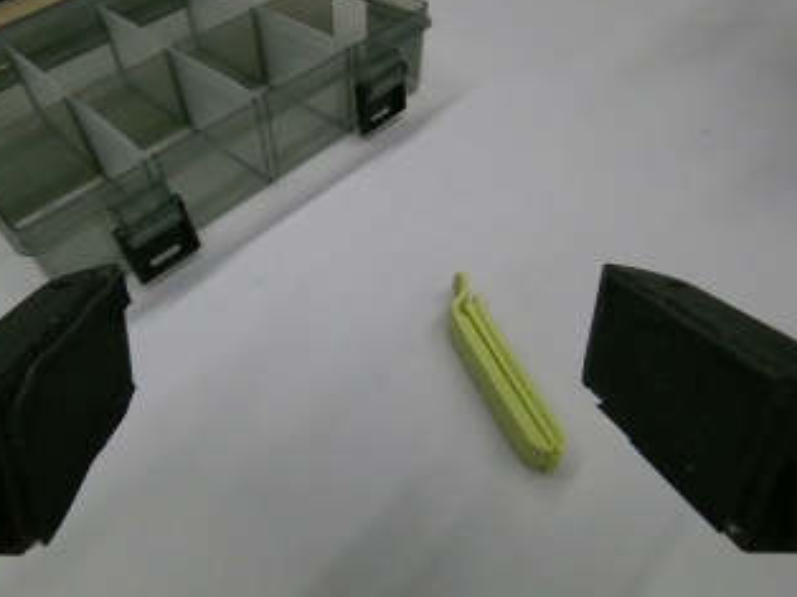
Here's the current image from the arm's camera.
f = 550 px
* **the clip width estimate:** 0.014m
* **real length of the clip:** 0.056m
